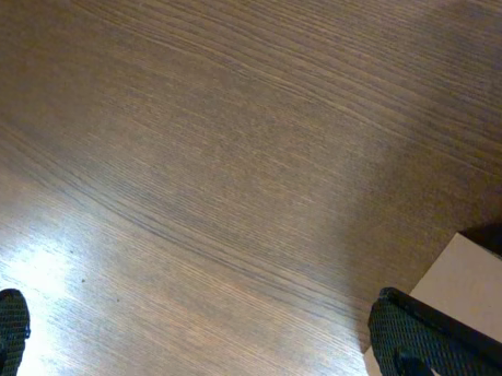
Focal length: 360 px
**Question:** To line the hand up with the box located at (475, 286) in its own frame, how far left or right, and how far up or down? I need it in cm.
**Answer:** right by 17.6; down by 9.1

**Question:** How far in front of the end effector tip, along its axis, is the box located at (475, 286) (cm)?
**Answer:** 10.5

